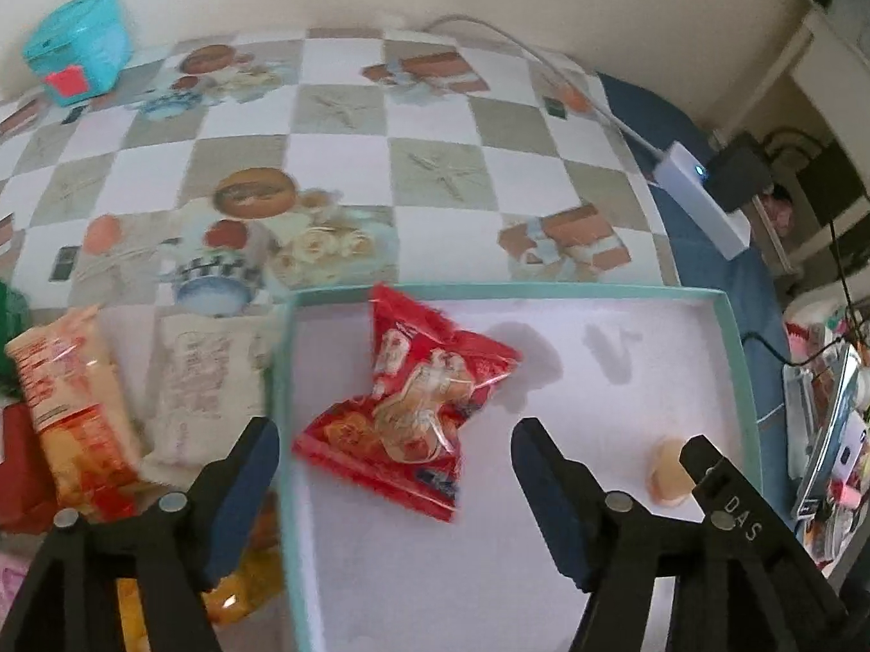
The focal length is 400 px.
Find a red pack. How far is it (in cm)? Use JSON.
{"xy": [392, 440], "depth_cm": 14.7}
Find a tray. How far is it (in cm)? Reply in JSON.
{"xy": [417, 614], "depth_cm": 14.8}
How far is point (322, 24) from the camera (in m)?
0.285
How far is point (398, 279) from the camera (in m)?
0.207
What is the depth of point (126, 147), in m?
0.218
